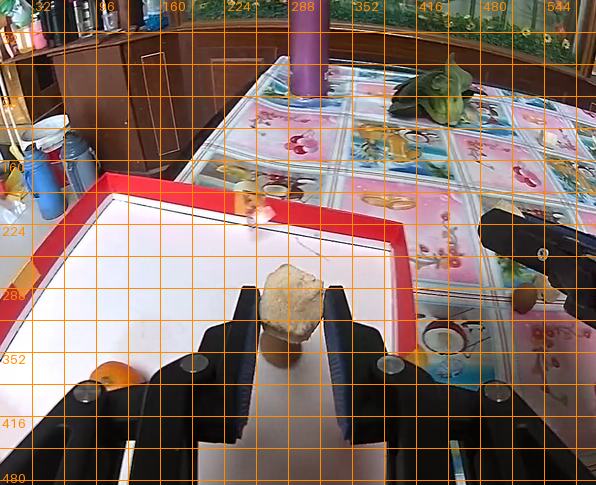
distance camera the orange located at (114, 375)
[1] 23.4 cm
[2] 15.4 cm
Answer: 2
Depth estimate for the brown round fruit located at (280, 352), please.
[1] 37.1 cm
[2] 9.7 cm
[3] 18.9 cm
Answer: 3
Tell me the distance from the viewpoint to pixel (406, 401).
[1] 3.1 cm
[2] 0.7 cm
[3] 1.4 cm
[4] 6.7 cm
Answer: 4
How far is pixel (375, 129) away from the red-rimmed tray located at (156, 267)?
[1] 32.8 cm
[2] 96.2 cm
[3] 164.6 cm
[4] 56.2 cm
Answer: 1
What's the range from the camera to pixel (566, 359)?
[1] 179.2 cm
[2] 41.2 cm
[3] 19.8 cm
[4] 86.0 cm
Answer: 3
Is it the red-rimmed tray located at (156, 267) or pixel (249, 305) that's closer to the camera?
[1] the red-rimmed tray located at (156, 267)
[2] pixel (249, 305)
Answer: 2
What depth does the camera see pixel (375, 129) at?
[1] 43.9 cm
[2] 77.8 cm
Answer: 1
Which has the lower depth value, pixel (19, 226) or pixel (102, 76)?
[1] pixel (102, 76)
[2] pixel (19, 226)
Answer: 1
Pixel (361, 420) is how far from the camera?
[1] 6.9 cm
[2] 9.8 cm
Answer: 1
